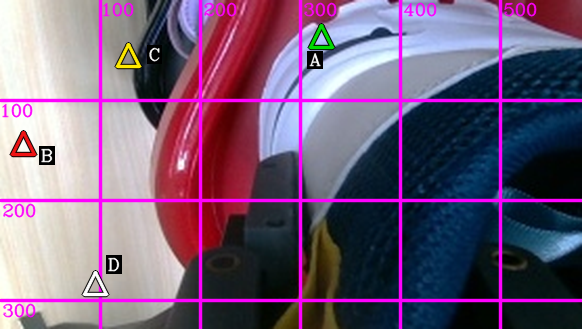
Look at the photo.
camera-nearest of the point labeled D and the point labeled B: point labeled B
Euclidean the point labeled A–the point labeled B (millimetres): 395
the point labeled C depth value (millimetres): 425
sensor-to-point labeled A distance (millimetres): 123
